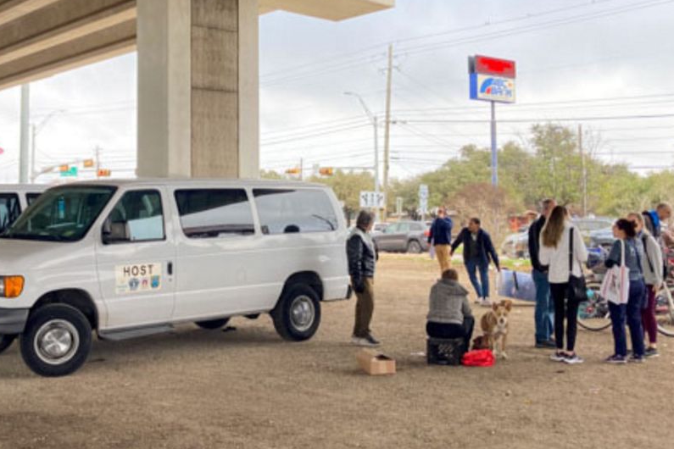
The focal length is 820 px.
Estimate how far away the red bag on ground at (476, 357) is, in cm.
935.9
